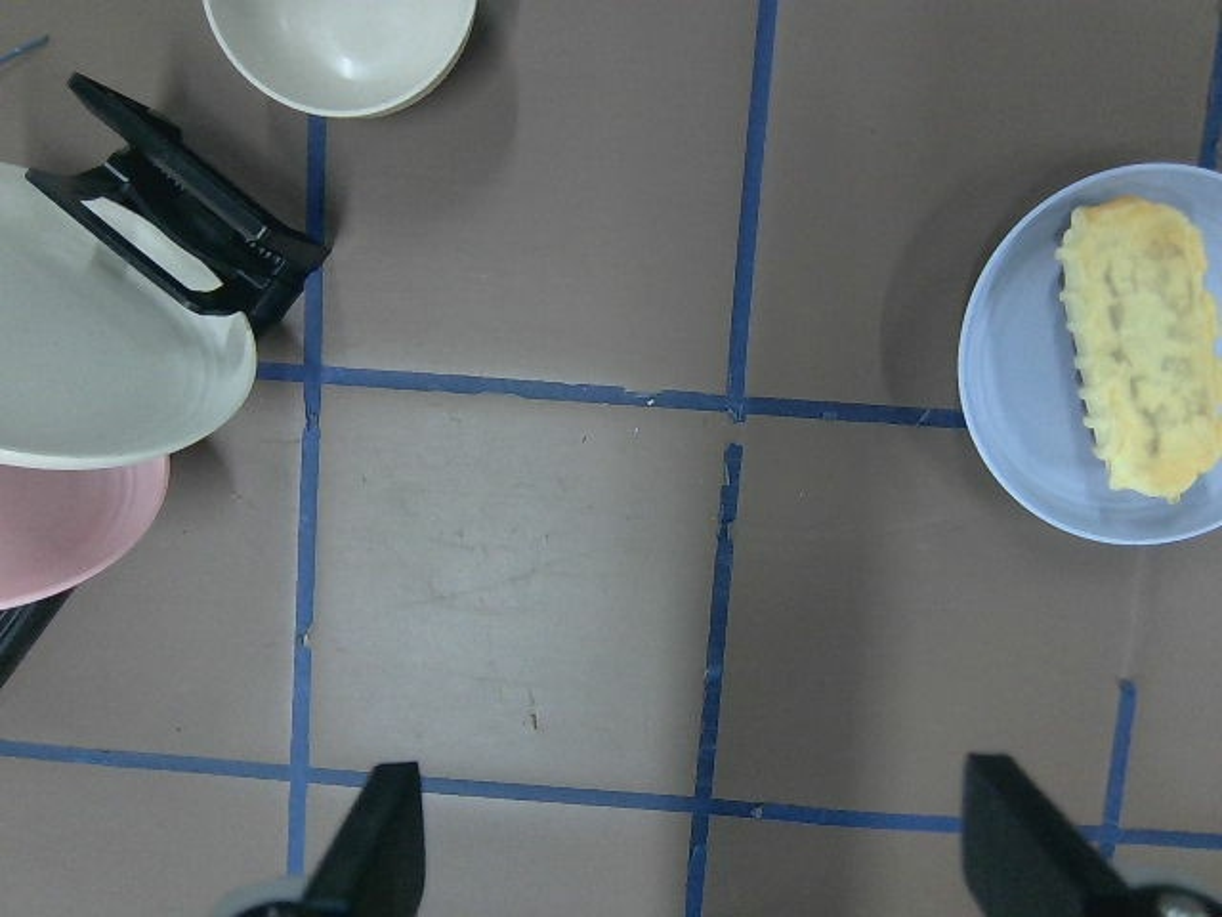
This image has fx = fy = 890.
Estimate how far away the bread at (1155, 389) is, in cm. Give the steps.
True size ~ 15.7 cm
Endpoints: (1119, 197), (1176, 500)
Apparent size = sqrt((1176 - 1119)**2 + (500 - 197)**2) = 308 px
Distance from the camera = focal length * true size / apparent size = 890 * 15.7 / 308 = 45.4 cm
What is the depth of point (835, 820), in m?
0.53
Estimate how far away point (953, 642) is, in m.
0.51
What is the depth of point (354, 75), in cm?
47.4
